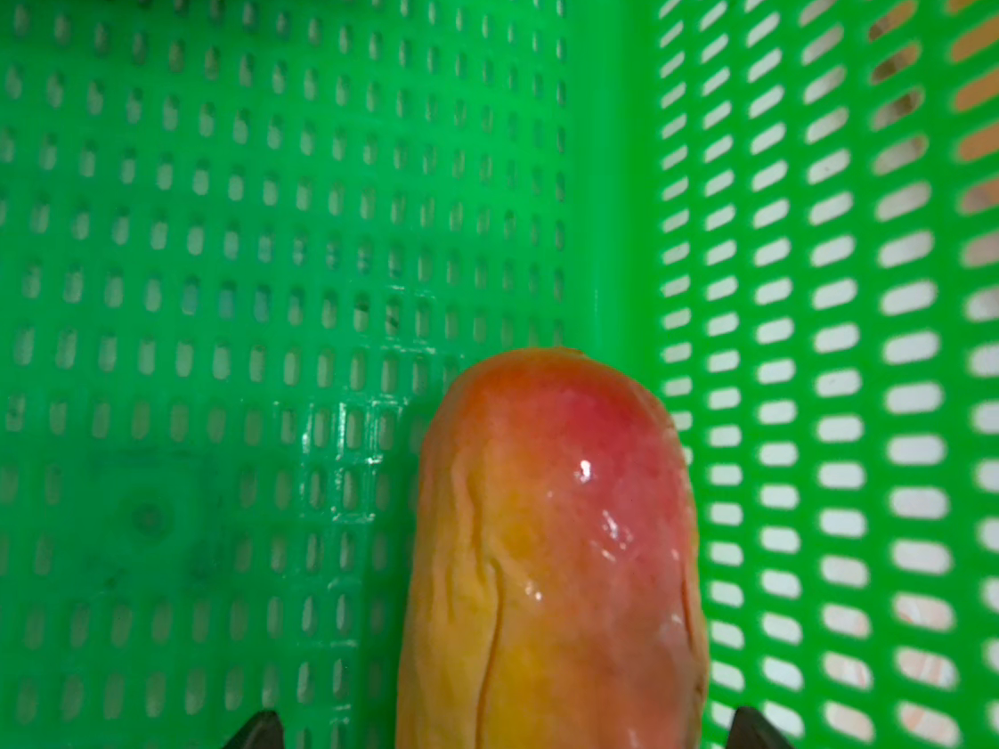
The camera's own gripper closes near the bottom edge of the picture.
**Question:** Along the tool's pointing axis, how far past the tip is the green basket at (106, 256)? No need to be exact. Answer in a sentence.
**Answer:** The approach-axis offset between the TCP and the green basket at (106, 256) is 6 cm.

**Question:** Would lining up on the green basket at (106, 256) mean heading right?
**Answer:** No

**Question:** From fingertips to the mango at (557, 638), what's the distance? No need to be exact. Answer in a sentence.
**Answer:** The distance separating the mango at (557, 638) from the fingertips is 2 cm.

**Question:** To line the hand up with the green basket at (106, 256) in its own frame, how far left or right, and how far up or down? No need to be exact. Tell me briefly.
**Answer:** Shift 8 cm to the left and 6 cm up.

